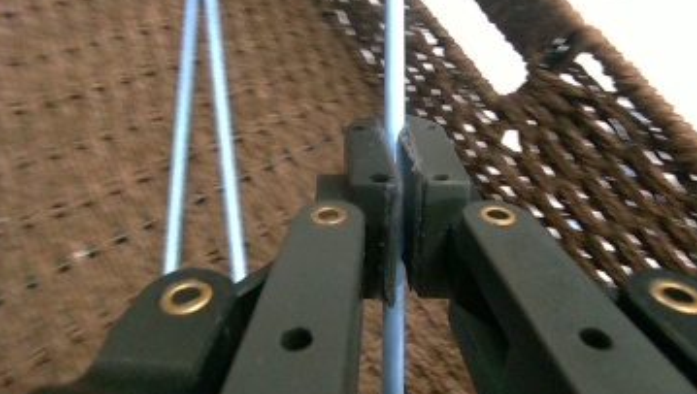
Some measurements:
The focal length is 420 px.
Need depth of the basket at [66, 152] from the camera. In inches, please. It's 7.2 inches away.
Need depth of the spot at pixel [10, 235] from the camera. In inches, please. It's 6.5 inches away.
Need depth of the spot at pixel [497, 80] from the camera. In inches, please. It's 7.6 inches away.
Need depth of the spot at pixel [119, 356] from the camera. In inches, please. It's 2.1 inches away.
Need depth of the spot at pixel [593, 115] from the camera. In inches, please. It's 6.5 inches away.
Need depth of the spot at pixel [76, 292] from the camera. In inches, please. It's 6.5 inches away.
